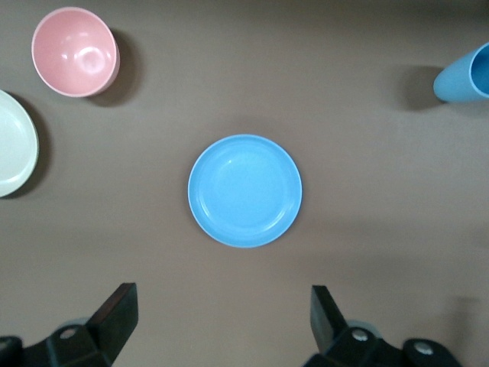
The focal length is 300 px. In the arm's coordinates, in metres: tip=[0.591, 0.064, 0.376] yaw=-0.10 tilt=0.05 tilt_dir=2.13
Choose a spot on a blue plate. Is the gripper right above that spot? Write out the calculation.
Blue plate: pixel (245, 186)
Going straight down, the gripper lands at: (244, 201)
Error right in the image ~ 0.002 m
Error up in the image ~ 0.026 m
Image right, in the arm's axes = (cos(yaw), sin(yaw)) = (cos(-0.10), sin(-0.10)) = (0.995, -0.100)
Image up, in the arm's axes = (-sin(yaw), cos(yaw)) = (0.100, 0.995)
Move = error right * image right + error up * image up = 0.002 * (0.995, -0.100) + 0.026 * (0.100, 0.995) = (0.005, 0.026) m
Target = tip + move = (0.591, 0.064) + (0.005, 0.026) = (0.596, 0.090) m
Length of the move = sqrt(0.005**2 + 0.026**2) = 0.026 m
Lined up (within 0.02 m)? 0.026 >= 0.02, so no
